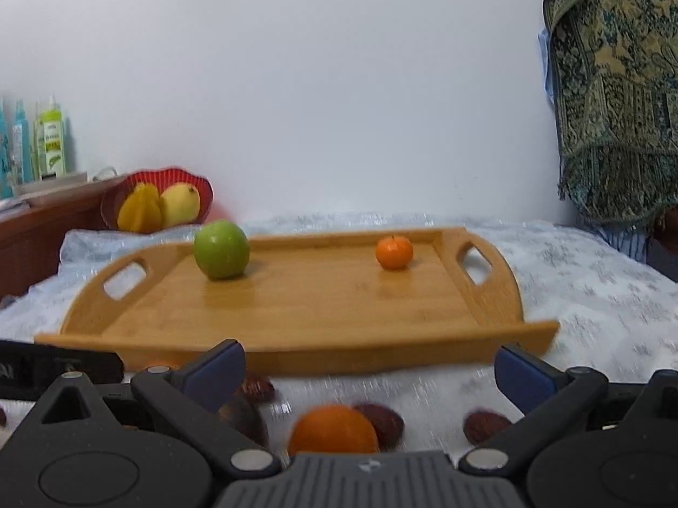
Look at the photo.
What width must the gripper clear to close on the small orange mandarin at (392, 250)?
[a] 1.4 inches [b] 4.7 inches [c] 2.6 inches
[a] 1.4 inches
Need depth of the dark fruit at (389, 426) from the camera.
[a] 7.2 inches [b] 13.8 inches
[a] 7.2 inches
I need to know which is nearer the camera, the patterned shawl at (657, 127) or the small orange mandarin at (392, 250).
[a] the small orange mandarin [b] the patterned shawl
[a] the small orange mandarin
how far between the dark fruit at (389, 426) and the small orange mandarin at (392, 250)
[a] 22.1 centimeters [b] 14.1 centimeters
[a] 22.1 centimeters
